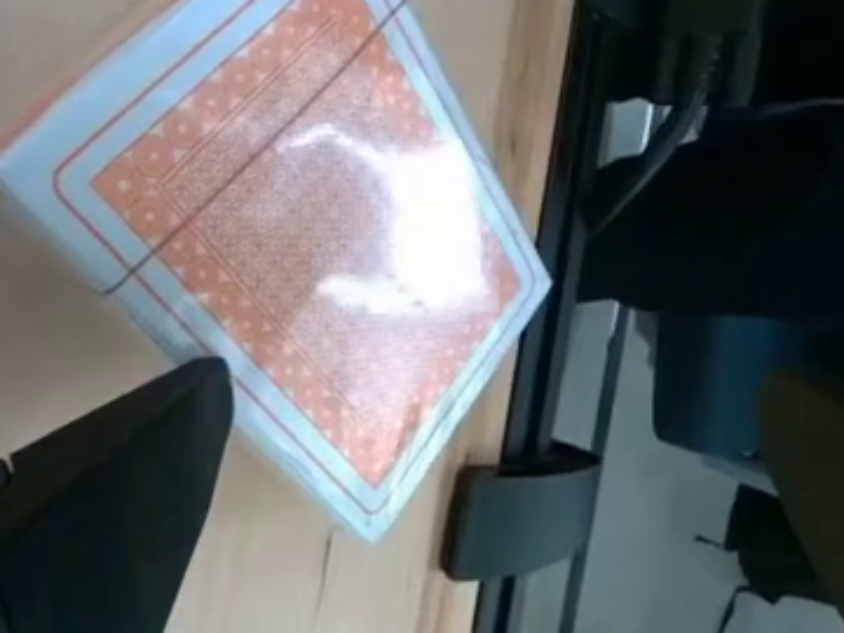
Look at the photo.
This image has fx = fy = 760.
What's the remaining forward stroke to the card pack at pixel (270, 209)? 20 millimeters.
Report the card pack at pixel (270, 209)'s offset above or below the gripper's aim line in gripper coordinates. Up: 21 millimeters.
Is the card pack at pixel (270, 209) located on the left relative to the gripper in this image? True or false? True.
